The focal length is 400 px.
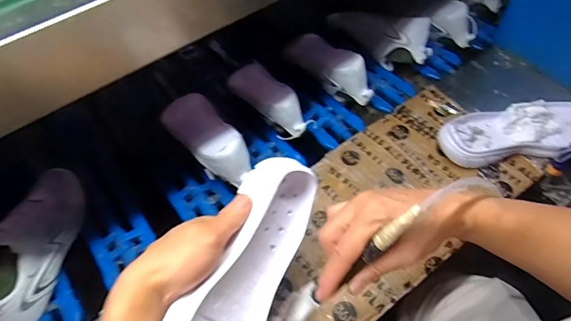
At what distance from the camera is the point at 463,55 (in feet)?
2.688

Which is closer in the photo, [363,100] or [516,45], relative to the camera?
[363,100]

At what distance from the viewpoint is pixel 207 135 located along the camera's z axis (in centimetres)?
66.4

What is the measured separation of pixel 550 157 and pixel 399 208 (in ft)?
1.469

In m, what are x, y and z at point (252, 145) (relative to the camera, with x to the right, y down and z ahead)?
(-0.060, -0.028, 0.746)

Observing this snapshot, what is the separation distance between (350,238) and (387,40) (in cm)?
59.9

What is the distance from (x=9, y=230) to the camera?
22.65 inches

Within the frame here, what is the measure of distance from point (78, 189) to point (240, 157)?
31.0 centimetres

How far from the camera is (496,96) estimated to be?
73.0cm

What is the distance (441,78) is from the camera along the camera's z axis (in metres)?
0.811

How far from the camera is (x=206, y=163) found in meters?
0.643

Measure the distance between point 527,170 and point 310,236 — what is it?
37.8cm

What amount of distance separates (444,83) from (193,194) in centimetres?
53.1

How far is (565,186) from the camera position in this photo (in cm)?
67.0

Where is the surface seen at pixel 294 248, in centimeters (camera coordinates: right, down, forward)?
(1.0, 9.6, 43.8)

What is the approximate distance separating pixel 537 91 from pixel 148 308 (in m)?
0.739

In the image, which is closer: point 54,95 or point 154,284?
point 154,284

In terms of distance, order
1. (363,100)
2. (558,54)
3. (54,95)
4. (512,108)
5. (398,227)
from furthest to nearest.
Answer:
(558,54) > (363,100) > (512,108) > (54,95) > (398,227)

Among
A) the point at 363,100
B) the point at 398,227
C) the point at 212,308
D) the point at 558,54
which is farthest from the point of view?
the point at 558,54

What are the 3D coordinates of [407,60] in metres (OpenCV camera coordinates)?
(0.258, -0.212, 0.818)

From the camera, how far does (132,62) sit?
1.921 ft

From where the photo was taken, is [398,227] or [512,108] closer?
[398,227]

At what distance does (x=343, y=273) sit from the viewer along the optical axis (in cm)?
34.5
